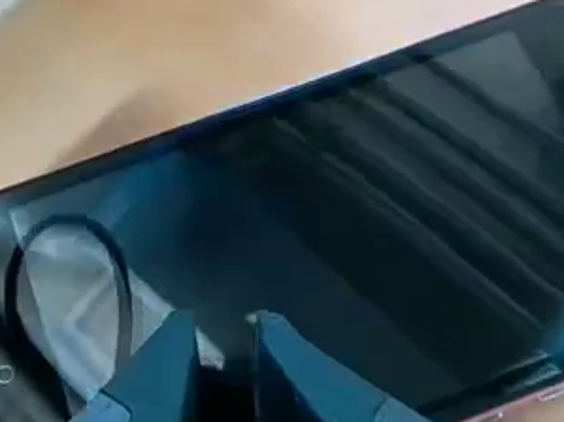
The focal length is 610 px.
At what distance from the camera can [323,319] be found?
134 millimetres

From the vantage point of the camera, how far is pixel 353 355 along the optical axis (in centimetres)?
13.2

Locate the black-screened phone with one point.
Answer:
(331, 204)

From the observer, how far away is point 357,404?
0.242 ft

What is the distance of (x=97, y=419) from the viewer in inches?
2.53
